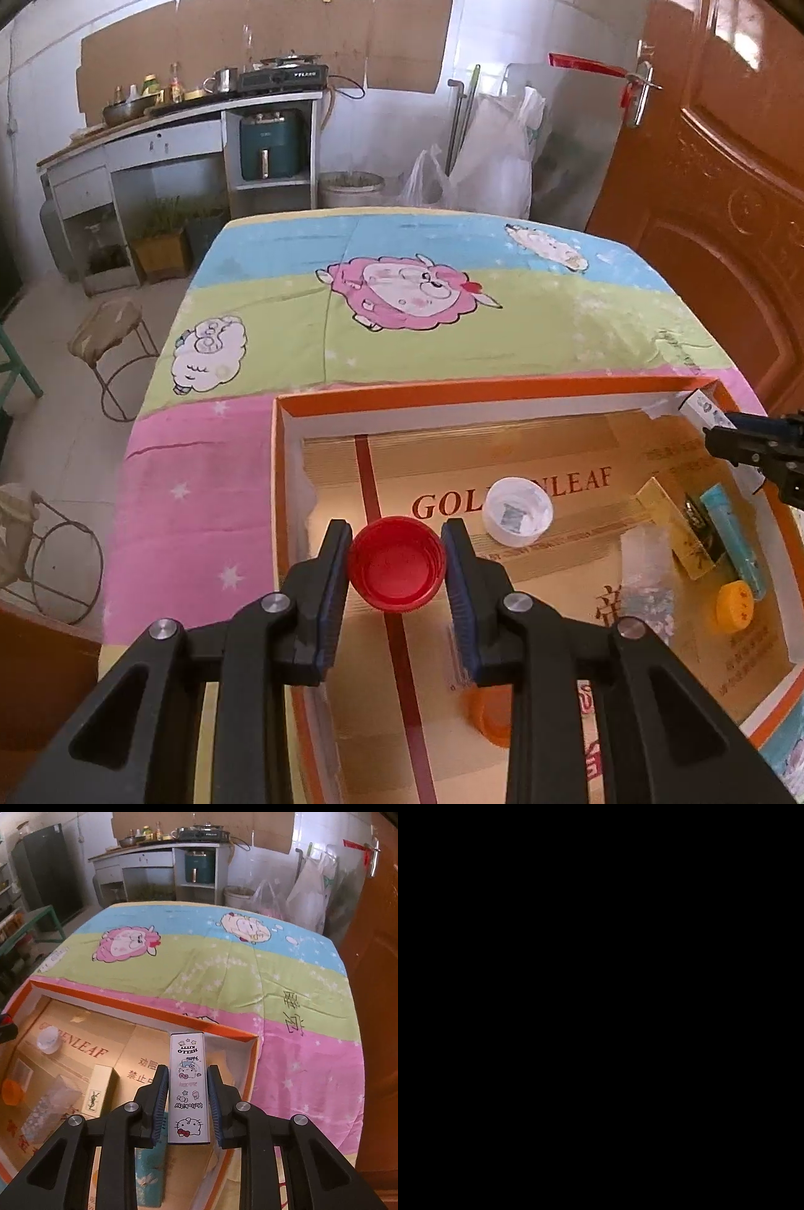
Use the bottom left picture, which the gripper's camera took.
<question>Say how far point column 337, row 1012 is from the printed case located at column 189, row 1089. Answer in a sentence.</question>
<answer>A straight line from point column 337, row 1012 to the printed case located at column 189, row 1089 would be 20.8 cm long.</answer>
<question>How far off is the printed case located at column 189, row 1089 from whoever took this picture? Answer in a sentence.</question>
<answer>The printed case located at column 189, row 1089 has a depth from the camera of 11.0 cm.</answer>
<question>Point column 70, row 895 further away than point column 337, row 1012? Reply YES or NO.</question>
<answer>YES</answer>
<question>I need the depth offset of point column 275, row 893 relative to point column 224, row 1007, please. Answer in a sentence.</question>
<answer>The depth of point column 275, row 893 exceeds that of point column 224, row 1007 by 65.4 cm.</answer>
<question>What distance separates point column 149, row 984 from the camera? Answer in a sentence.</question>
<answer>Along the camera's viewing axis, point column 149, row 984 is 21.4 cm out.</answer>
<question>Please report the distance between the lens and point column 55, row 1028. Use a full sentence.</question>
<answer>The camera's distance to point column 55, row 1028 comes out to 15.8 cm.</answer>
